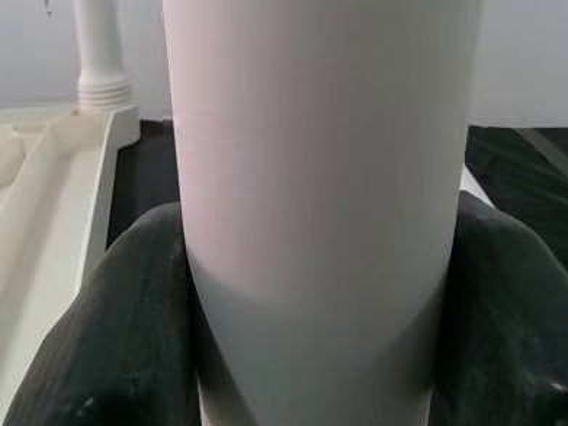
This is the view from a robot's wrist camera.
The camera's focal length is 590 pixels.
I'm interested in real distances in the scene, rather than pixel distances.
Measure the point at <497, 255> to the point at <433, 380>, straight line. 2.2 cm.
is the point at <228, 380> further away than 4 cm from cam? Yes.
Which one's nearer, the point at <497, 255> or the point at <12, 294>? The point at <497, 255>.
